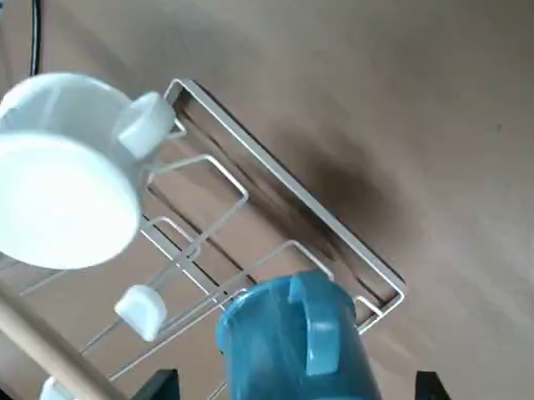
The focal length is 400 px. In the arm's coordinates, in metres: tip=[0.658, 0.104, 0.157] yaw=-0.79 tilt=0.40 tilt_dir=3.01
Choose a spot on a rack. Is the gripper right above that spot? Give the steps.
Rack: pixel (289, 180)
Where the gripper would land: (301, 373)
Offset right in the image: about -0.070 m
Offset up in the image: about 0.041 m
Image right, in the arm's axes = (cos(yaw), sin(yaw)) = (cos(-0.79), sin(-0.79)) = (0.704, -0.710)
Image up, in the arm's axes = (-sin(yaw), cos(yaw)) = (0.710, 0.704)
Move = offset right * image right + offset up * image up = -0.070 * (0.704, -0.710) + 0.041 * (0.710, 0.704) = (-0.020, 0.079) m
New position = tip + move = (0.658, 0.104) + (-0.020, 0.079) = (0.638, 0.183) m
Distance to move = sqrt((-0.020)^2 + 0.079^2) = 0.081 m
Lined up (within 0.02 m)? 0.081 >= 0.02, so no
